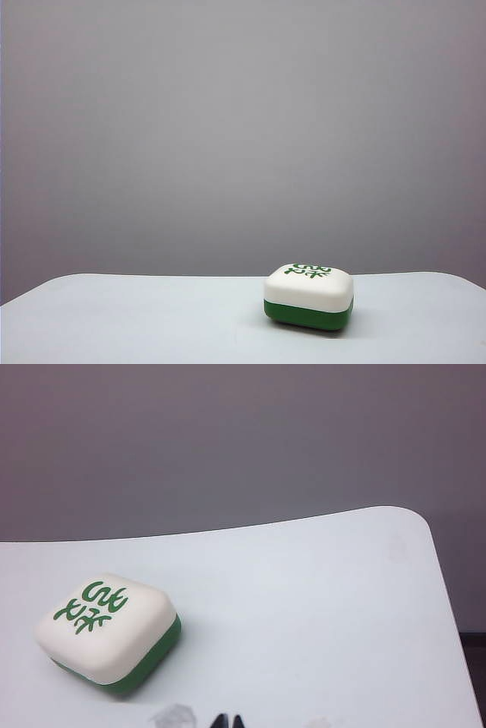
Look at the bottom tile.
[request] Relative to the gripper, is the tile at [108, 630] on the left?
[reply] Yes
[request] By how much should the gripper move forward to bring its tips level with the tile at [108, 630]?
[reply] 0.171 metres
